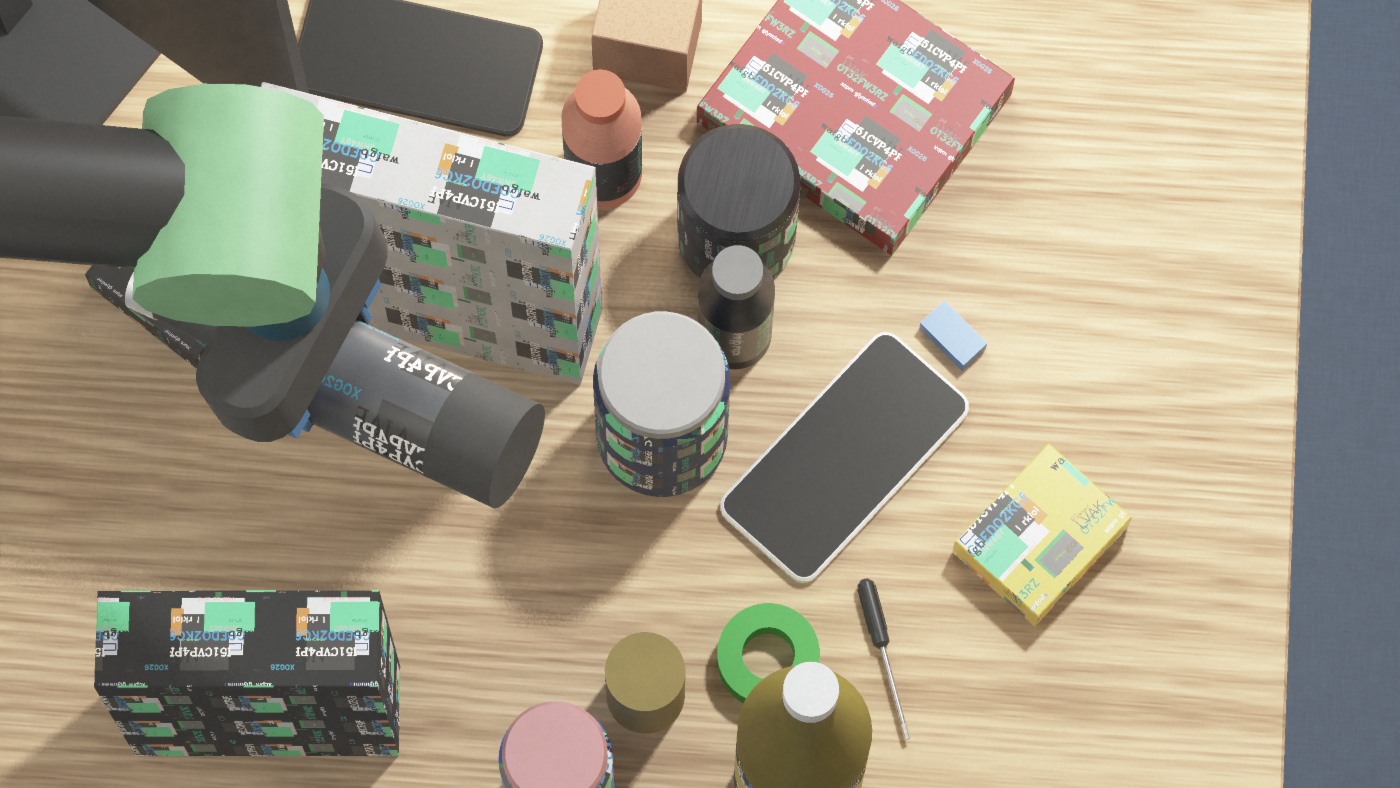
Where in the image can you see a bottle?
[605,135]

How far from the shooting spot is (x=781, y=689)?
246.7cm

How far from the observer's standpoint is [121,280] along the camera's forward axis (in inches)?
107.62

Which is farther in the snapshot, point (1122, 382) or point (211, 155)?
point (1122, 382)

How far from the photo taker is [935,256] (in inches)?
109.12

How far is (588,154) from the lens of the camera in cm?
268.1

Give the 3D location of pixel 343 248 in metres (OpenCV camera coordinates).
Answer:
(-0.181, -0.074, 2.253)

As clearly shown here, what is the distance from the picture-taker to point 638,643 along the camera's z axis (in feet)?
8.645

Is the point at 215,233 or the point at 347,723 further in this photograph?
the point at 347,723

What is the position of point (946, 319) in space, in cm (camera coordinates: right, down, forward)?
(15.2, -4.6, 274.7)

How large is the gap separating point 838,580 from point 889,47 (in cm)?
33.7

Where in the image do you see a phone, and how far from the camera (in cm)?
(844, 457), 272.8 cm

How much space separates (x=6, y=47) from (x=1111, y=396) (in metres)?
0.725

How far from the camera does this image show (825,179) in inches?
108.28

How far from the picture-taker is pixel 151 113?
2.114 m

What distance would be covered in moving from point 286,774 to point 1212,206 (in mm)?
674

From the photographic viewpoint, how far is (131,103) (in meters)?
2.795

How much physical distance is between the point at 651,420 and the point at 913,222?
265 millimetres

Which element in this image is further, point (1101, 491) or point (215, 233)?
point (1101, 491)
